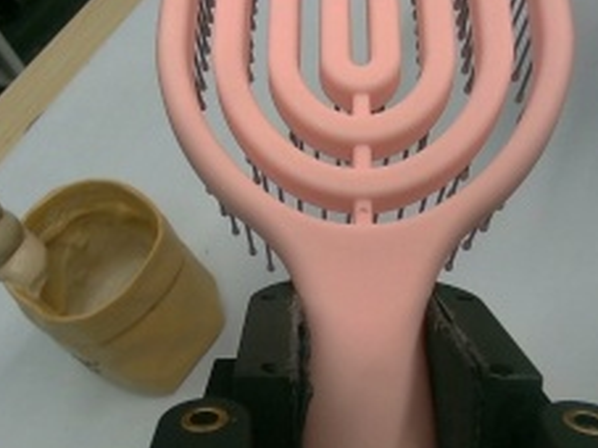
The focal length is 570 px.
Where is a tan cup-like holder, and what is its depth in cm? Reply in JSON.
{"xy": [127, 307], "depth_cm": 22.1}
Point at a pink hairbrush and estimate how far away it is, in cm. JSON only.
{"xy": [359, 193], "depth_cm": 8.8}
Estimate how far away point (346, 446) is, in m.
0.073
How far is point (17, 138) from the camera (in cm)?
45.9
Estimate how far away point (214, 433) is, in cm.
6.2
